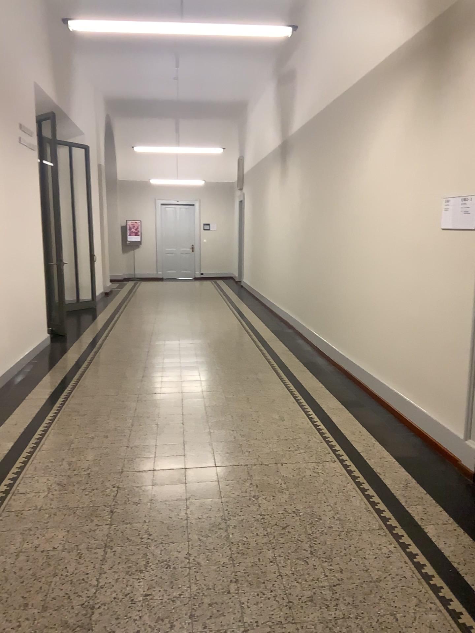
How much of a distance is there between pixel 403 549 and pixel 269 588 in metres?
0.71

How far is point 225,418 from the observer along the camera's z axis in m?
4.25

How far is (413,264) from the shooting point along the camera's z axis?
406cm

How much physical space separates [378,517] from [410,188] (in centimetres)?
250

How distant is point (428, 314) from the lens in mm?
3840

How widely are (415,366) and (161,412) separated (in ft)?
6.78

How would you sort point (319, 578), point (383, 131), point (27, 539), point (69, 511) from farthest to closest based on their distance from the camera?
point (383, 131)
point (69, 511)
point (27, 539)
point (319, 578)

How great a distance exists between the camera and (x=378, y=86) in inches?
186

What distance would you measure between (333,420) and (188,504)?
1664 mm

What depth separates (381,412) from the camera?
14.4 feet

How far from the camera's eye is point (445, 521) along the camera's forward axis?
2766 millimetres

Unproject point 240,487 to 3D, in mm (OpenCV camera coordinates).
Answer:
(21, 1055, 3125)

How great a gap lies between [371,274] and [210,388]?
186 cm

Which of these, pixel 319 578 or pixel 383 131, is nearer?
pixel 319 578

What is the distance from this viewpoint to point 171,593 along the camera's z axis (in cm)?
221

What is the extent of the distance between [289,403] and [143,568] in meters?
2.43

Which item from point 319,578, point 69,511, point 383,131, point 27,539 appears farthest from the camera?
point 383,131

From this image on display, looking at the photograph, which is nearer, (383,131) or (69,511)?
(69,511)

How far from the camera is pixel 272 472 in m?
3.32

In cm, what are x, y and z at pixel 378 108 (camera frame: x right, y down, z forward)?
(128, -181, 474)

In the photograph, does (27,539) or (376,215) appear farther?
(376,215)

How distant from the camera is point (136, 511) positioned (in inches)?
112

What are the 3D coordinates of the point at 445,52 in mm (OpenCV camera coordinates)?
(1414, -1746, 3566)
